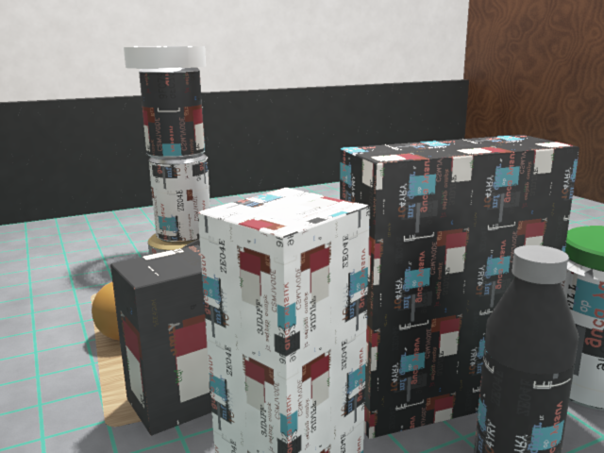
- the can at x=172, y=112 or the box at x=163, y=337 in front: the box
- estimated 3D distance, the box at x=163, y=337 to the bottle at x=528, y=359: 25 centimetres
- more distant: the spot at x=358, y=434 or the spot at x=143, y=212: the spot at x=143, y=212
